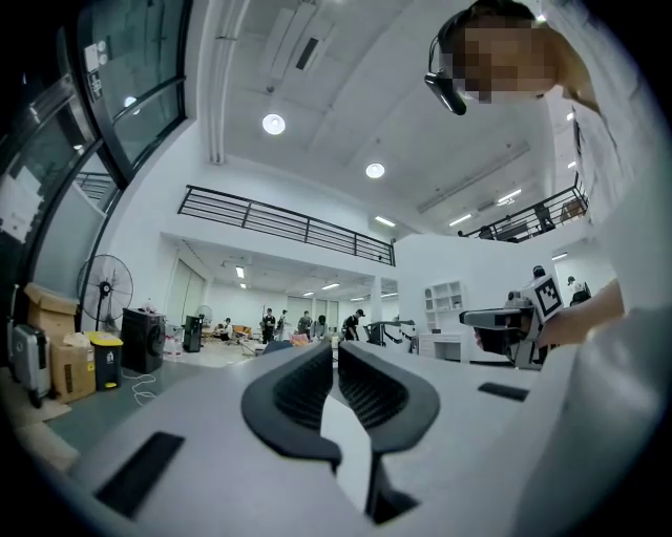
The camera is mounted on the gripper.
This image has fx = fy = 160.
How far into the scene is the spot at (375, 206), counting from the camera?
It's roughly 5.18 m from the lens.
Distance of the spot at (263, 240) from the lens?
It's 3.23 m away.
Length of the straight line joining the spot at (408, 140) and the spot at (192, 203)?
Just about 5.93 m.
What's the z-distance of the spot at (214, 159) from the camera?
It's roughly 3.19 m from the lens.
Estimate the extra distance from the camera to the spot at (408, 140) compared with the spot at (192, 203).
The spot at (408, 140) is 0.91 m farther back.
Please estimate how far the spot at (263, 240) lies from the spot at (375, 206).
Around 3.85 m, point to point.
